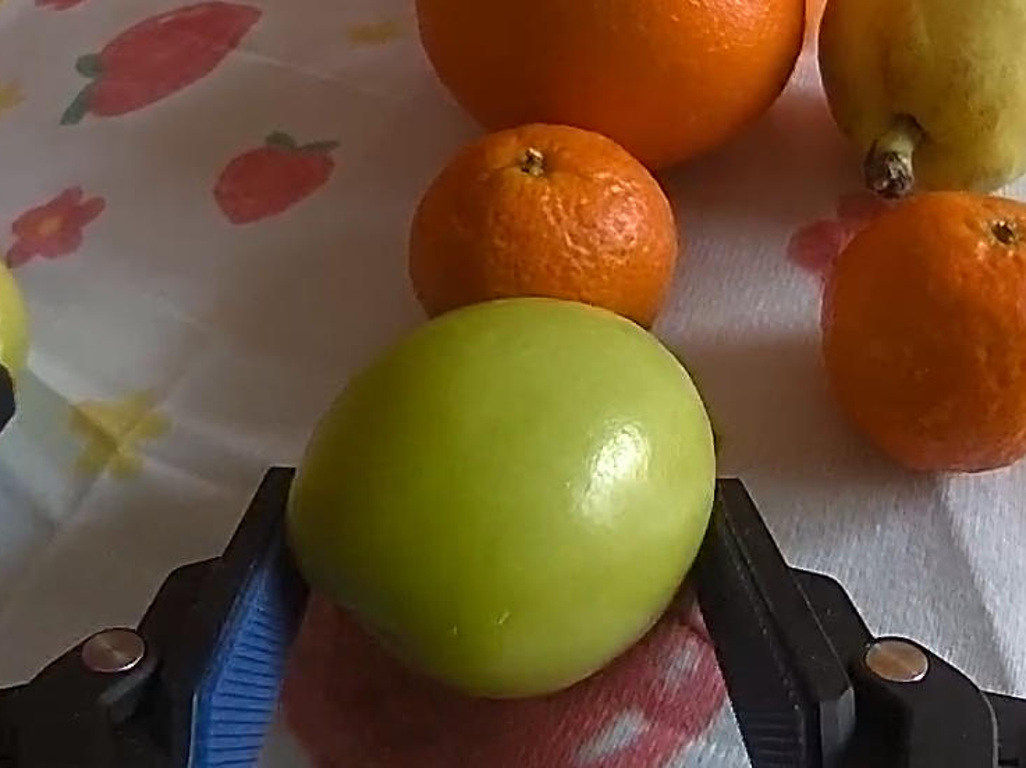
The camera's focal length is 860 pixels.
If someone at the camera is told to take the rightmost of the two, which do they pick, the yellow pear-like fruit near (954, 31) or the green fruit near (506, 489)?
The yellow pear-like fruit
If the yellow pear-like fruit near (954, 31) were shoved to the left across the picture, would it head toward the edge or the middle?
The middle
